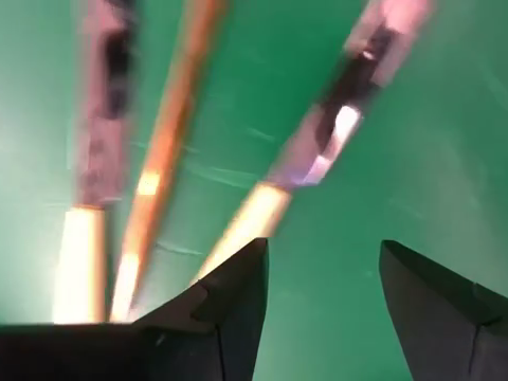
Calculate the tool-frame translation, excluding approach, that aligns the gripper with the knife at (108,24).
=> Left: 7.3 centimetres / up: 7.0 centimetres
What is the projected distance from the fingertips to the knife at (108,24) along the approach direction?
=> 3.1 centimetres
